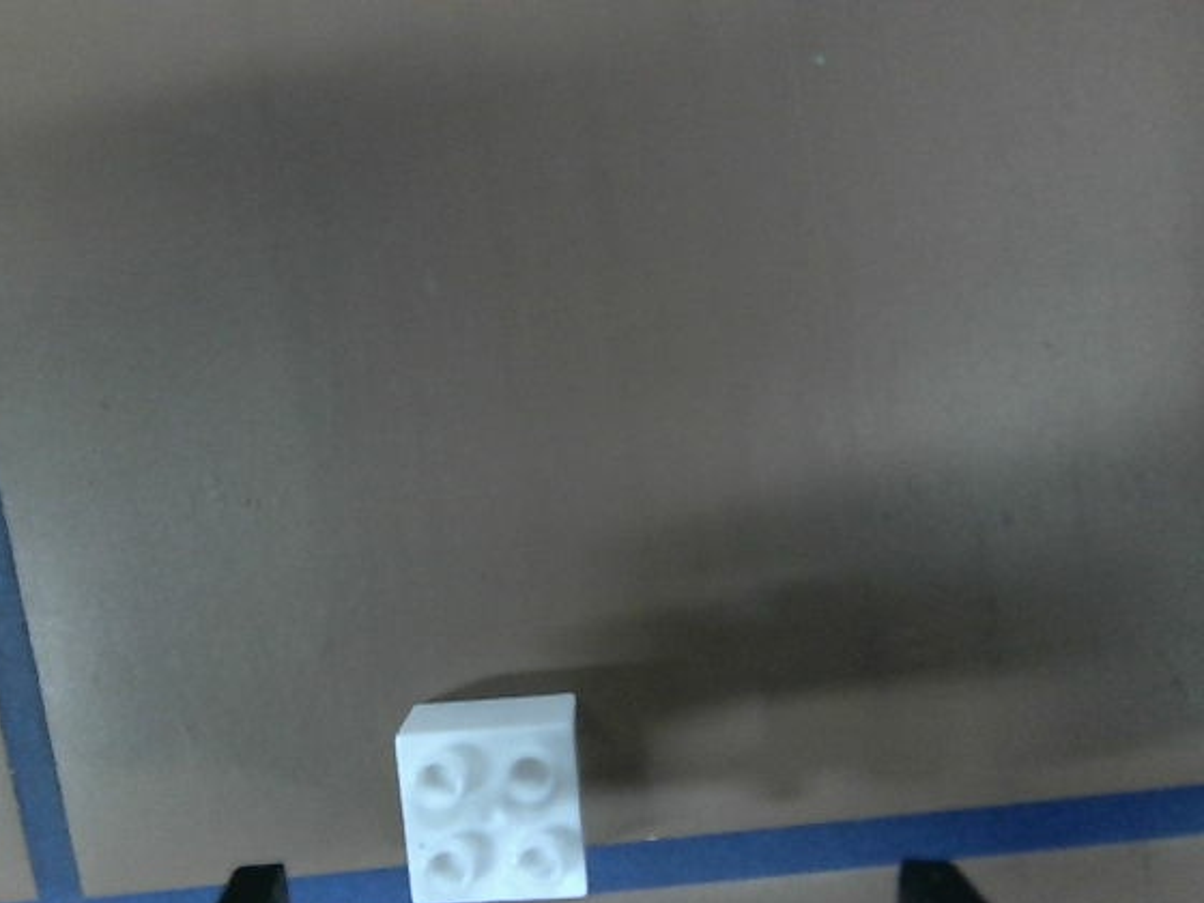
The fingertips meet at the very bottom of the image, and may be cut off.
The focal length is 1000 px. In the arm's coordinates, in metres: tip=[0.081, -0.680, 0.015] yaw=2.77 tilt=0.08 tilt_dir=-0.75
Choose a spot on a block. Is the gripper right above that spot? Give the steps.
Block: pixel (484, 768)
Where the gripper would land: (599, 804)
Gap right in the image ≈ -0.018 m
Gap up in the image ≈ 0.014 m
Image right, in the arm's axes = (cos(yaw), sin(yaw)) = (cos(2.77), sin(2.77)) = (-0.932, 0.363)
Image up, in the arm's axes = (-sin(yaw), cos(yaw)) = (-0.363, -0.932)
Move = gap right × image right + gap up × image up = -0.018 × (-0.932, 0.363) + 0.014 × (-0.363, -0.932) = (0.012, -0.020) m
Goal = tip + move = (0.081, -0.680) + (0.012, -0.020) = (0.093, -0.700) m
Length of the move = √(0.012² + (-0.020)²) = 0.023 m
Lined up (within 0.02 m)? 0.023 ≥ 0.02, so no
